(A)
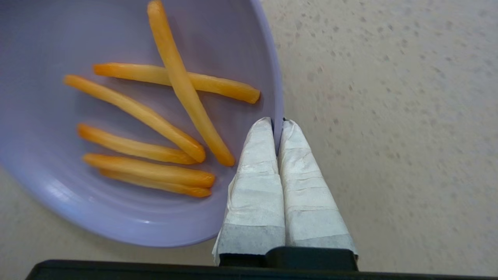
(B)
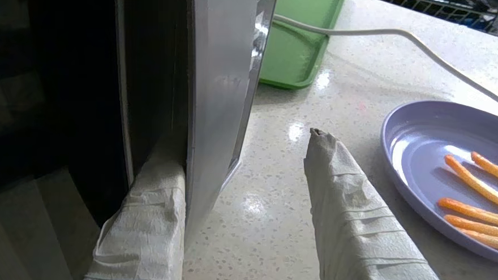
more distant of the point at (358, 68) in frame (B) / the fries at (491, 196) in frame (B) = point at (358, 68) in frame (B)
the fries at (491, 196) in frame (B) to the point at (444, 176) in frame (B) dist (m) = 0.040
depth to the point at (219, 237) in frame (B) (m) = 0.255
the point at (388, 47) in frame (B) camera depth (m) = 0.531
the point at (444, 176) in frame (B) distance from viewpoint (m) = 0.355
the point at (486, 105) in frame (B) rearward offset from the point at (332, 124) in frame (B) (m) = 0.086
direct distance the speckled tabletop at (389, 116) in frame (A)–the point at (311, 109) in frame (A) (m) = 0.049
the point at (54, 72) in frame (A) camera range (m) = 0.170
